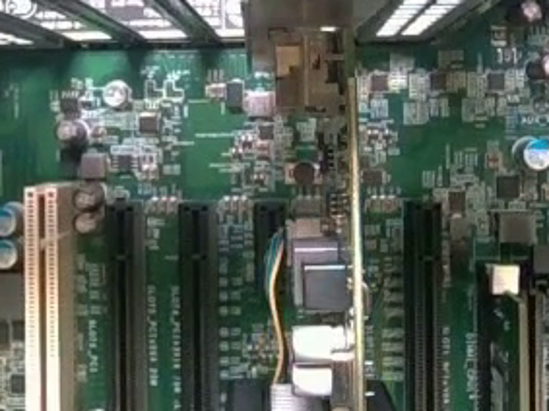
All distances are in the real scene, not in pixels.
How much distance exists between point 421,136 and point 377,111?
1.4 centimetres

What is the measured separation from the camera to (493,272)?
0.634 feet

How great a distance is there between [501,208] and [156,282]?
0.10 metres

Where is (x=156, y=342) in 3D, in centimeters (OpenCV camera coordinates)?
(-3.3, 3.8, 21.8)

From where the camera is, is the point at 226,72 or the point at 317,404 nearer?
the point at 317,404

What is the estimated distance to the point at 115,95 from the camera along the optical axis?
210 mm

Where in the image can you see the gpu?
[326, 284]

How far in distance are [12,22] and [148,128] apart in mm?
53

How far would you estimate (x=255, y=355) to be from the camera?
0.22 meters

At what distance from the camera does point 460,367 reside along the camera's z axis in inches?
8.47

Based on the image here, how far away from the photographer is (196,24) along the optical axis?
0.18 m

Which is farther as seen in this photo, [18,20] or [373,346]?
[373,346]

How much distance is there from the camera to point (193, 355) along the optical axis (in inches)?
8.52

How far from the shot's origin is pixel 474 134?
21.0cm

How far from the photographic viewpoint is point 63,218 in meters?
0.20

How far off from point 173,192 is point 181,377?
51 mm

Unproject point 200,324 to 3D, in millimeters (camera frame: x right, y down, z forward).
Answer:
(-20, 32, 215)

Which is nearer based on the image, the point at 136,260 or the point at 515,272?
the point at 515,272
